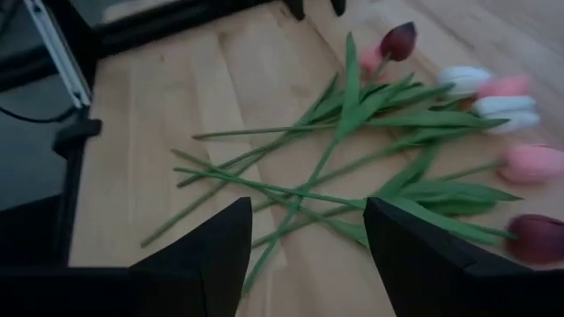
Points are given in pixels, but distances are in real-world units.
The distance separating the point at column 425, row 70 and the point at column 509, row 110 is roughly 108 mm.
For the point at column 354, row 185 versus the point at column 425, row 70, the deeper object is the point at column 425, row 70.
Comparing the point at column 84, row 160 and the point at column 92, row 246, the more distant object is the point at column 84, row 160.
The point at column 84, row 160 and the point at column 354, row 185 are 302 mm apart.
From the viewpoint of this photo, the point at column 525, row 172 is 220 mm away.
